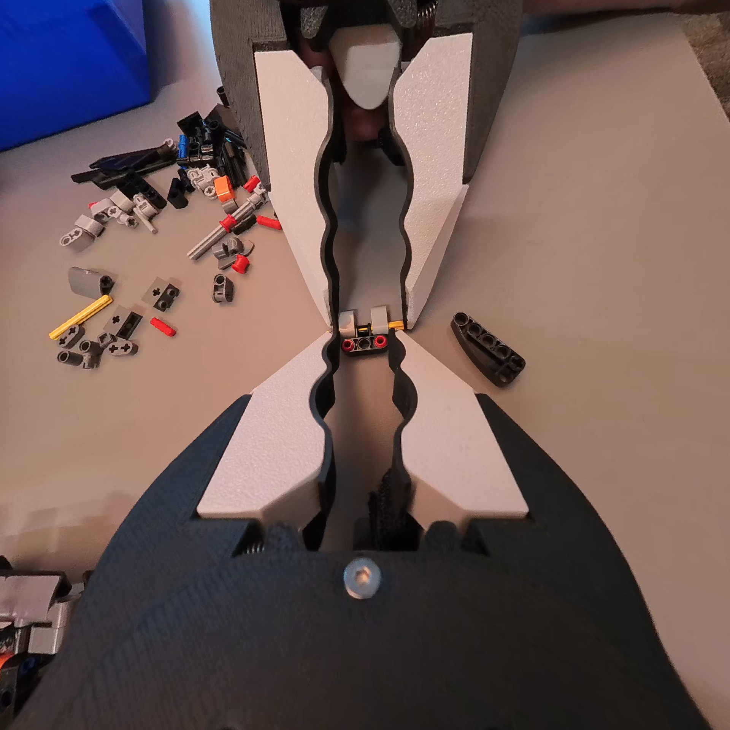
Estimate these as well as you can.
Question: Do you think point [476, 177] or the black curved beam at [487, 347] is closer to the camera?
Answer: That's the black curved beam at [487, 347].

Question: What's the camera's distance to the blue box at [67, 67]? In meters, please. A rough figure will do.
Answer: The blue box at [67, 67] sits about 0.19 meters away.

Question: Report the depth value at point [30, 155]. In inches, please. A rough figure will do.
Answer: Its depth is about 9 inches.

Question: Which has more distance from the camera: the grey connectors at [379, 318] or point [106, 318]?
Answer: Point [106, 318] is farther.

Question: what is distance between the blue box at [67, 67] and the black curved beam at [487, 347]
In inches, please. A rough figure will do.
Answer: Straight line: 12 inches.

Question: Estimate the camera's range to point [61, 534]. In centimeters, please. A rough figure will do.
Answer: Its depth is about 15 centimeters.

